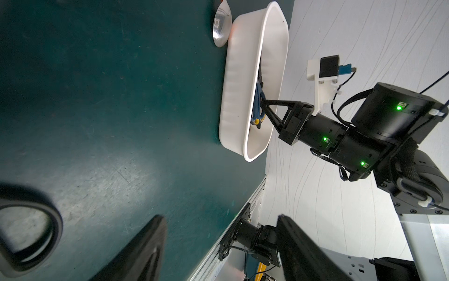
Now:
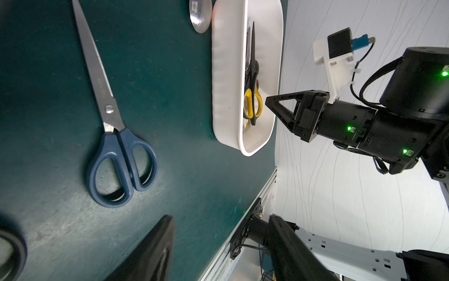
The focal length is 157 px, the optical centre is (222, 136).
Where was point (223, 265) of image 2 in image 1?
[211, 266]
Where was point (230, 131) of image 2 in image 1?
[236, 136]
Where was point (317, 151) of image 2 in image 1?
[305, 163]
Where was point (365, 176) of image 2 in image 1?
[346, 190]
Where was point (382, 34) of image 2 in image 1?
[369, 65]
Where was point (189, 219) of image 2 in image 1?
[189, 216]
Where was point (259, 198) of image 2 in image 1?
[248, 203]
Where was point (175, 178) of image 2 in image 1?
[182, 176]
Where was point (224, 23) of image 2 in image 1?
[240, 41]
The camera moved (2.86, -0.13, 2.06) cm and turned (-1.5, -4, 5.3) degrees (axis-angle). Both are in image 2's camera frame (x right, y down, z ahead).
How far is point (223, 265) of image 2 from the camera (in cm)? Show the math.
In image 1: (211, 266)
Lens distortion: small, but non-square pixels can throw off triangulation
Estimated depth ≈ 39.9 cm
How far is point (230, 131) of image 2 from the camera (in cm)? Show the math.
In image 1: (236, 136)
Lens distortion: small
With the camera's turn undone = (236, 136) rotated by (1.5, 4, -5.3) degrees = (247, 130)
Shift in x = 247 - 230 = 17 px
Pixels from centre = 247 - 222 = 25 px
Depth = (focal length · move right - pixels from centre · move ahead) / shift = (157 · 2.86 - 25 · 2.06) / 17 = (449.02 - 51.5) / 17 = 397.52 / 17 = 23.4 cm
